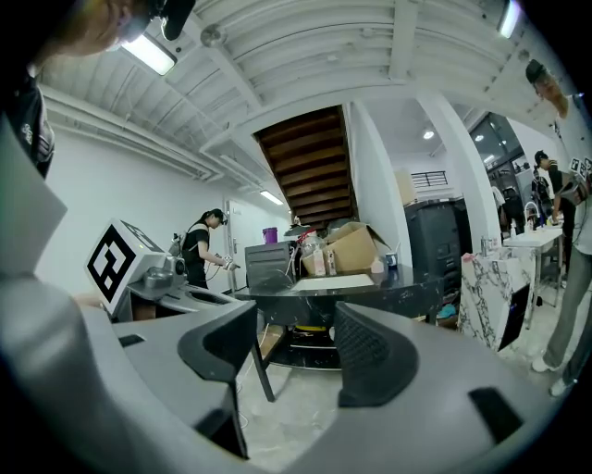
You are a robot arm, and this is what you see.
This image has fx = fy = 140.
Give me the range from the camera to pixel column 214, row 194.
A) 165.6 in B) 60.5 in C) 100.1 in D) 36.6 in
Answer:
C
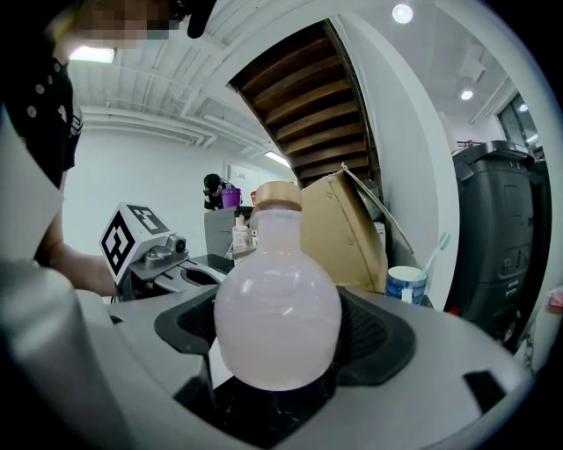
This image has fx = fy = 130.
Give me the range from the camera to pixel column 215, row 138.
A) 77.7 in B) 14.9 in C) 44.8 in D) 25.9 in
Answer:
A
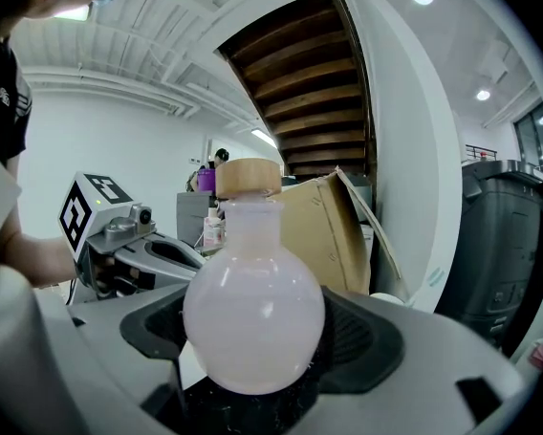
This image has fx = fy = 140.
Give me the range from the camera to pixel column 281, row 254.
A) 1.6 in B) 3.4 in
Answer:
B
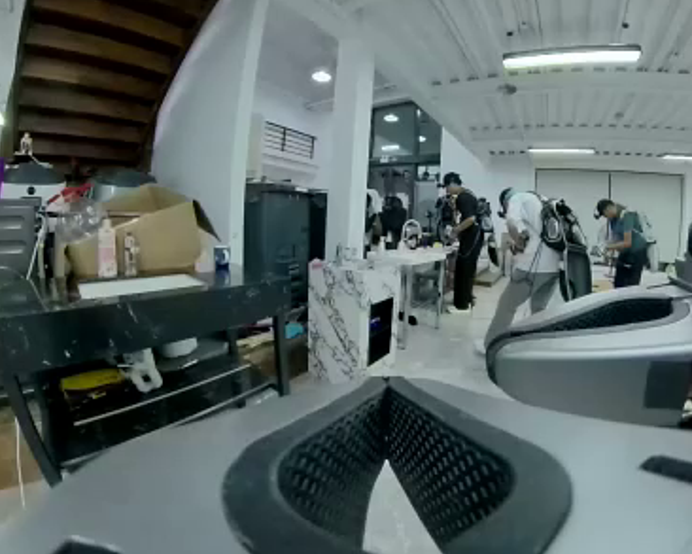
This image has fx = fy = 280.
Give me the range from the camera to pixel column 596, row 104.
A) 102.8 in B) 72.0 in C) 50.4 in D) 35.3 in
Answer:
A
